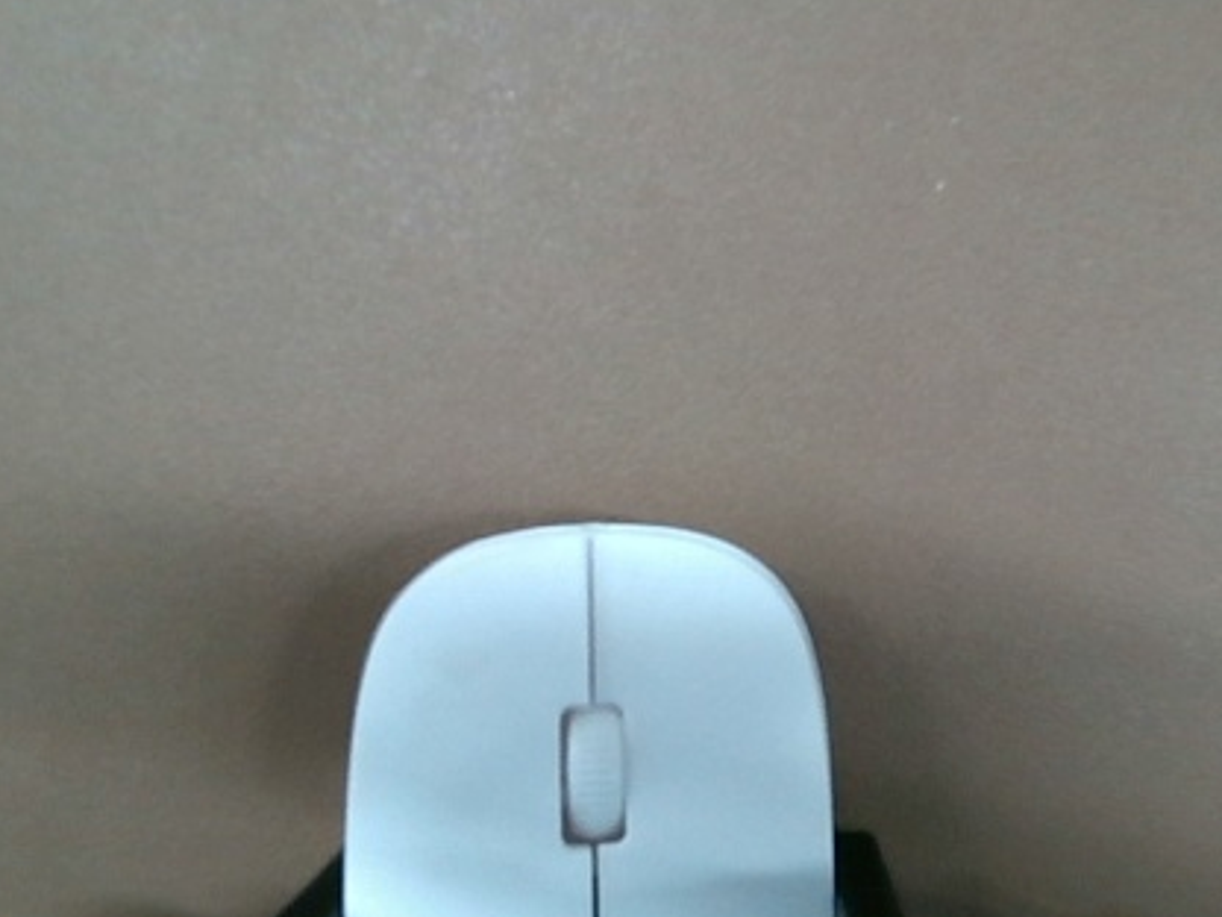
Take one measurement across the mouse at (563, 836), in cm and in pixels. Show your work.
True size ≈ 5.7 cm
Endpoints: (348, 836), (832, 836)
Size in the image = 832 - 348 = 484 px
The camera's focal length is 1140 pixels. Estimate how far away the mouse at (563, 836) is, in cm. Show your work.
Distance from the camera = focal length · true size / size in the image = 1140 · 5.7 / 484 = 13.4 cm
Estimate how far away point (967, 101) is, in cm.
15.1
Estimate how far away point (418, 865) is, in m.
0.13
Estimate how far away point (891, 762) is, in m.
0.16
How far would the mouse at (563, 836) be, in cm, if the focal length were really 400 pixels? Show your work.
Distance from the camera = focal length · true size / size in the image = 400 · 5.7 / 484 = 4.7 cm
